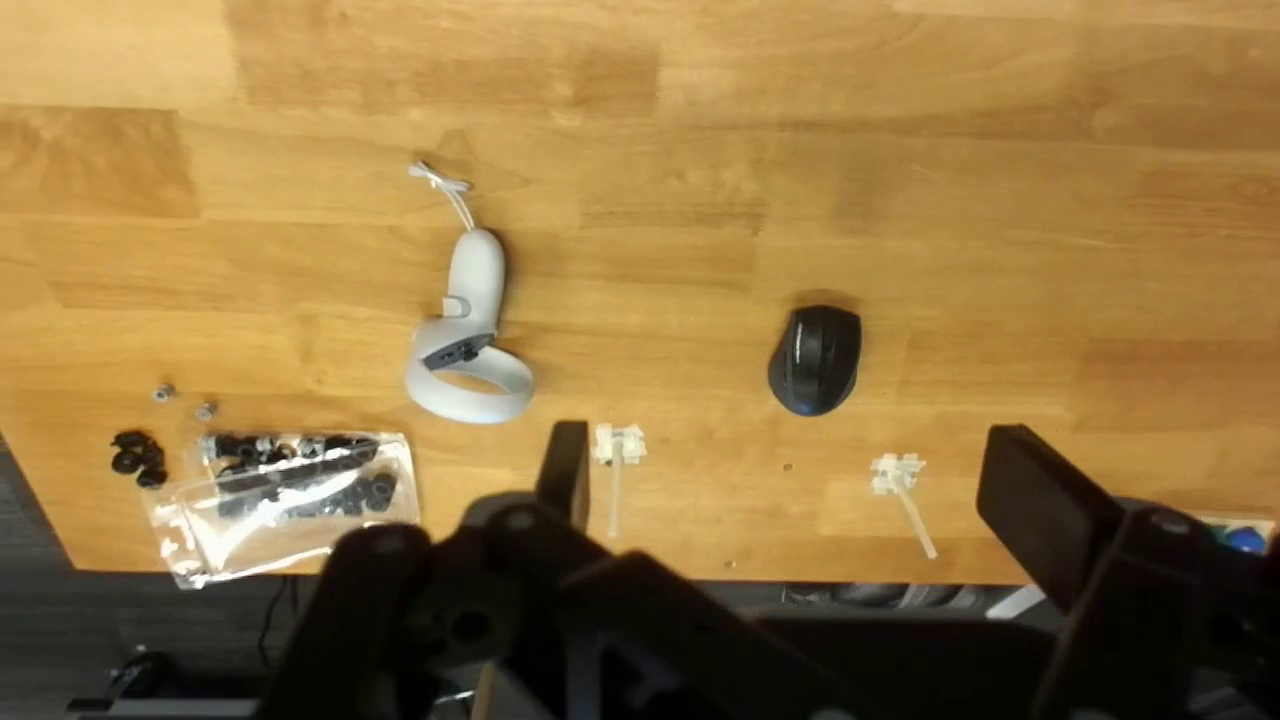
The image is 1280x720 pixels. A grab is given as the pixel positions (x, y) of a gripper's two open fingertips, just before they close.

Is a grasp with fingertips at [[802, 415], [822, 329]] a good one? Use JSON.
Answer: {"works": false, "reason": "finger_hits_object"}

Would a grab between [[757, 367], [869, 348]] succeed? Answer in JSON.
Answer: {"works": true}

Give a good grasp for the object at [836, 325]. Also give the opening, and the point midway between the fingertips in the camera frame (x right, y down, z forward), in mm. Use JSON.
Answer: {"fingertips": [[760, 357], [864, 354]], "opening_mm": 84, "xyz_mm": [136, -6, 589]}

